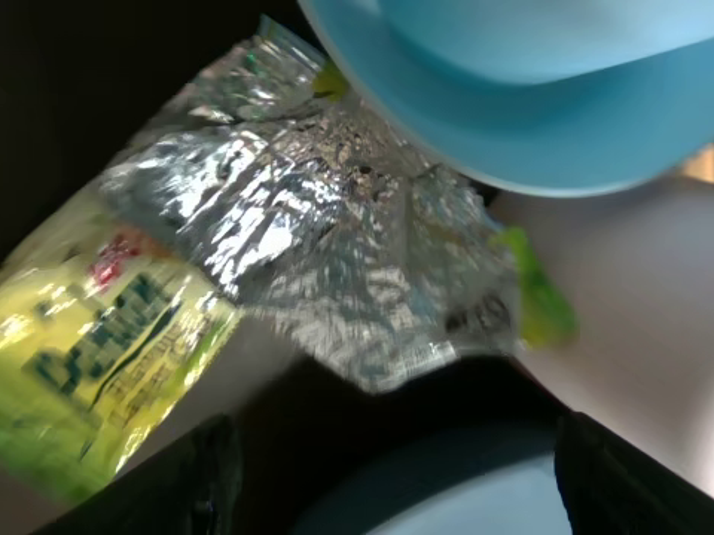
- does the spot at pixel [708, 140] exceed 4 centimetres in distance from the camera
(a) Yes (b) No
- a
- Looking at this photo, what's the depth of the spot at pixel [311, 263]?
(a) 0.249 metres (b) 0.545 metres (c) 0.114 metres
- c
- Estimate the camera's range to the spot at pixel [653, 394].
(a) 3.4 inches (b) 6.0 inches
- a
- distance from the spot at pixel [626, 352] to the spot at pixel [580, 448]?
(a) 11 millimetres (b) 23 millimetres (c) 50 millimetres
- b
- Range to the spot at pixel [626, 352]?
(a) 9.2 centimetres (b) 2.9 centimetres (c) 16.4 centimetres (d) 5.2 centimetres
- a
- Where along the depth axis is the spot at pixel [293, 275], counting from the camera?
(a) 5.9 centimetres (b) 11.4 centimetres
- b
